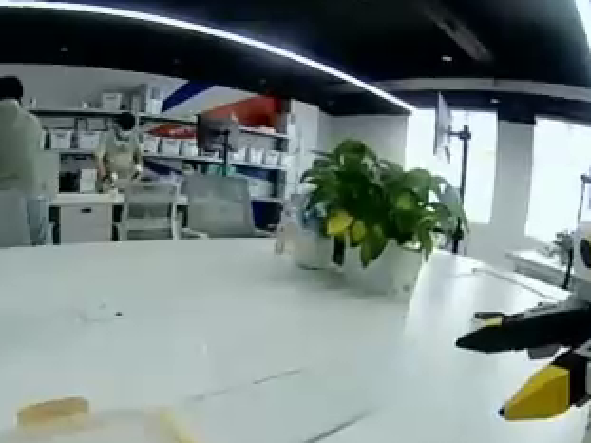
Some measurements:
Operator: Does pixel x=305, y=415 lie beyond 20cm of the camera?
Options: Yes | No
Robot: Yes
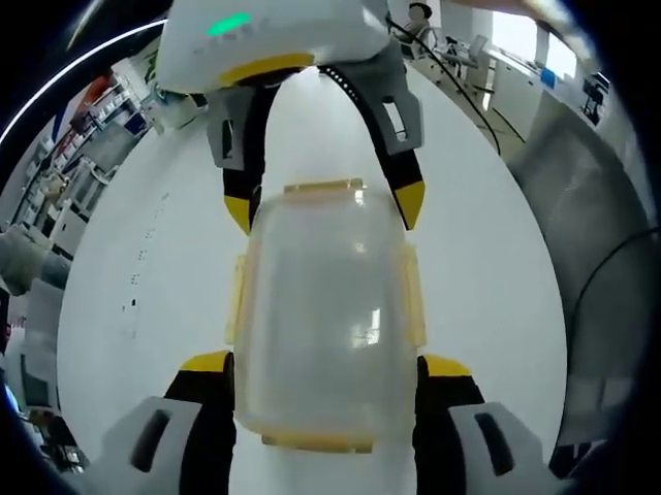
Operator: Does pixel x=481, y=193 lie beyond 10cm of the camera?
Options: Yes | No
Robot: Yes
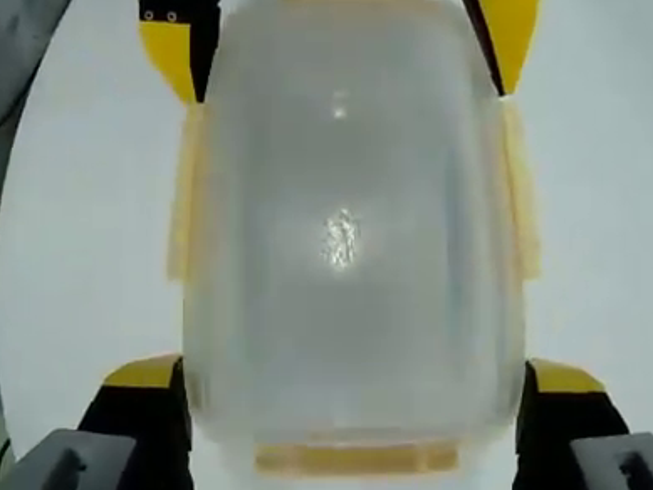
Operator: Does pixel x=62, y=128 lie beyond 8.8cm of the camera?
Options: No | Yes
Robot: Yes
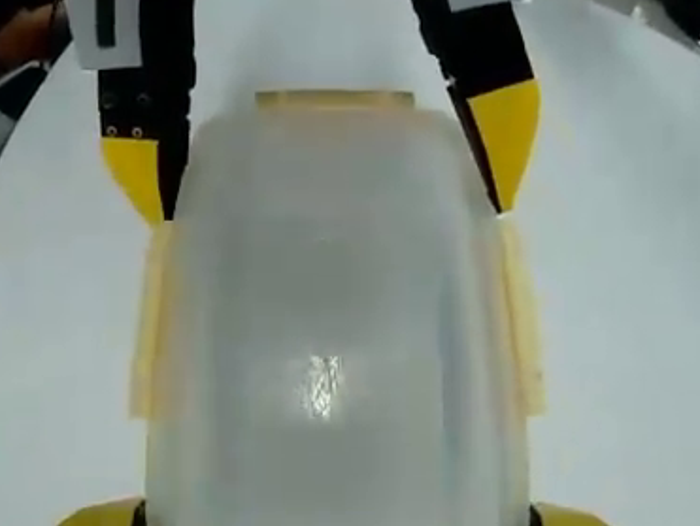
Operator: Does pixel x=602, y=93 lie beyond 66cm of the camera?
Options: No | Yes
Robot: No
